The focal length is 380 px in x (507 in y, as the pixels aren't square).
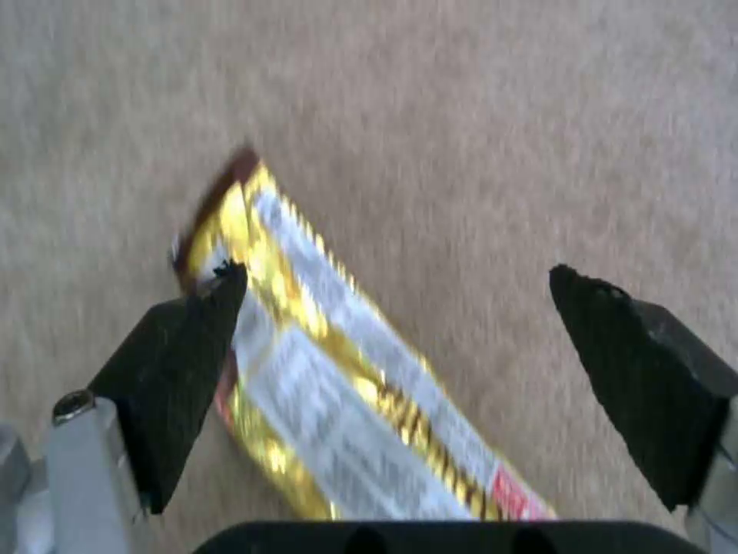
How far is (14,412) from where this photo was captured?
141mm

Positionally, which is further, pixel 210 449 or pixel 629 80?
pixel 629 80

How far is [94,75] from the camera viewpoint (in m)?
0.19

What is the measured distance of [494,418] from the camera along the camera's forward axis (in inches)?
7.21

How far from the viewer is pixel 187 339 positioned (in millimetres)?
88

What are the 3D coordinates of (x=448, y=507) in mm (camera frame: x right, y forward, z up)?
(32, 150, -69)

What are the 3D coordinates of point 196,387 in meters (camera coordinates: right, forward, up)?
(-0.042, 0.091, -0.020)

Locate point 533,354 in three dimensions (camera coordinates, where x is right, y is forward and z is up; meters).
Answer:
(0.087, 0.199, -0.031)

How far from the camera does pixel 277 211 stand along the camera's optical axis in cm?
17.3

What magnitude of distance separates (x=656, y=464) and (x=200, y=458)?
15.0cm

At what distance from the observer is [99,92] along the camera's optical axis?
0.614 feet

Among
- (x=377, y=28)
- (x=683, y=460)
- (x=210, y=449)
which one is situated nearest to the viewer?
(x=683, y=460)

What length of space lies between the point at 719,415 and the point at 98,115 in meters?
0.24

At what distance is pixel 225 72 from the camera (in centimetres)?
20.8

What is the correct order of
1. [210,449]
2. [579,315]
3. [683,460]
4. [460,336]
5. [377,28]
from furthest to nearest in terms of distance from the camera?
[377,28], [460,336], [210,449], [579,315], [683,460]

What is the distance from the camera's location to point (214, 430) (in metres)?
0.15

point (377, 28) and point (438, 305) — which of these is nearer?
point (438, 305)

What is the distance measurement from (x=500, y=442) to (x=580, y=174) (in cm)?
15.2

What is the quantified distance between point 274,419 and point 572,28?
0.31 m

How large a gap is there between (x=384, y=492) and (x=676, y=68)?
1.183ft

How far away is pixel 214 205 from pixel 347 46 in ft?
0.40

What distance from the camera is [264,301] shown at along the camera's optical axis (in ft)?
0.54

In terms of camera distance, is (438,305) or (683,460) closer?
(683,460)
